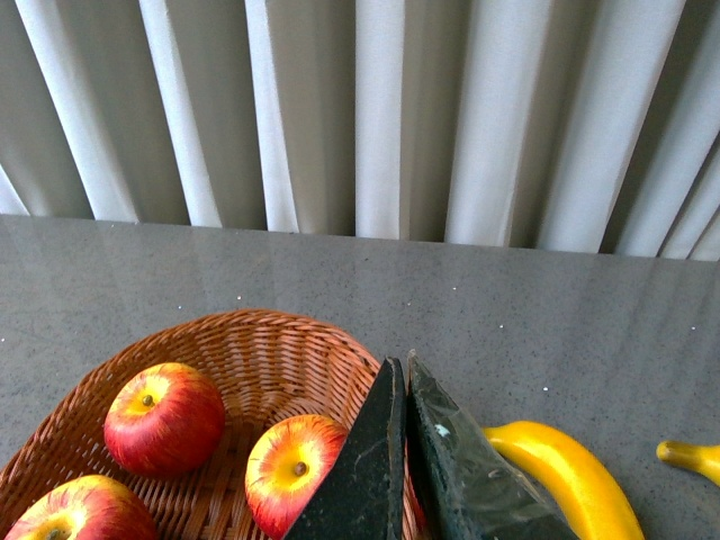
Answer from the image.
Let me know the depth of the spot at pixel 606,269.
The camera is 22.8 inches from the spot at pixel 606,269.

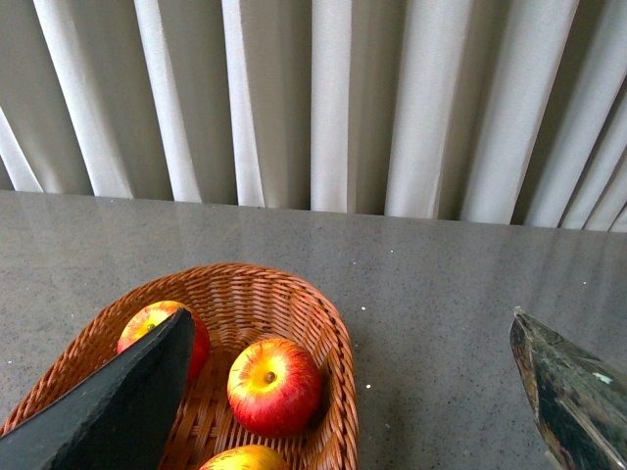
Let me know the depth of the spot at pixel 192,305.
The camera is 15.9 inches from the spot at pixel 192,305.

